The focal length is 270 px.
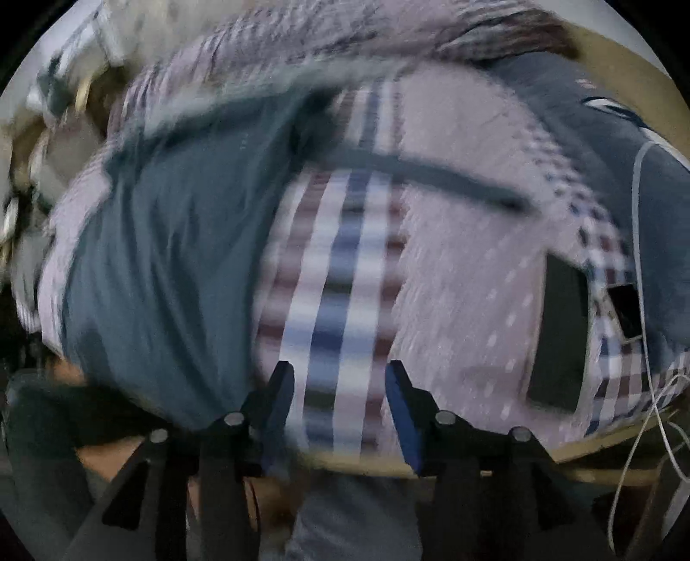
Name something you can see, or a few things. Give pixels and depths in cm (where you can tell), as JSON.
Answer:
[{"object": "blue-grey garment", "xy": [164, 242], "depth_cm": 30.9}, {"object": "bedcover", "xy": [341, 276], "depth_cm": 27.3}, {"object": "white cable", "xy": [638, 267]}]

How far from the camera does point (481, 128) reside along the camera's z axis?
1.297ft

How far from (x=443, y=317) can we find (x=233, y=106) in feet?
1.780

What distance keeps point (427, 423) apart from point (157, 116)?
88.5 cm

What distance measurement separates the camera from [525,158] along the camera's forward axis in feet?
1.164

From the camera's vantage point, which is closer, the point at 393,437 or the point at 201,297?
the point at 393,437

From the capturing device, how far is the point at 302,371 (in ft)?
0.798

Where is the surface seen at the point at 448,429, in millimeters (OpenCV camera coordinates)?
(33, 40, 70)

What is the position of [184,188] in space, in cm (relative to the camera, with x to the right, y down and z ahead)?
(-26.3, -18.7, 36.3)

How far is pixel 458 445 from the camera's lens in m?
0.064

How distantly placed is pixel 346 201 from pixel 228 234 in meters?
0.153

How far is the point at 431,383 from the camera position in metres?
0.230

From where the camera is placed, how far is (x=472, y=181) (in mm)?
328

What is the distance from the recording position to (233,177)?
13.92 inches

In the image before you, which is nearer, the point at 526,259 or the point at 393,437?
the point at 393,437

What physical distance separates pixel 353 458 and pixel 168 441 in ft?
0.640

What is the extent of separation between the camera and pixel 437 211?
0.297 metres

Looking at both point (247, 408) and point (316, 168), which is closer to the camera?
point (247, 408)
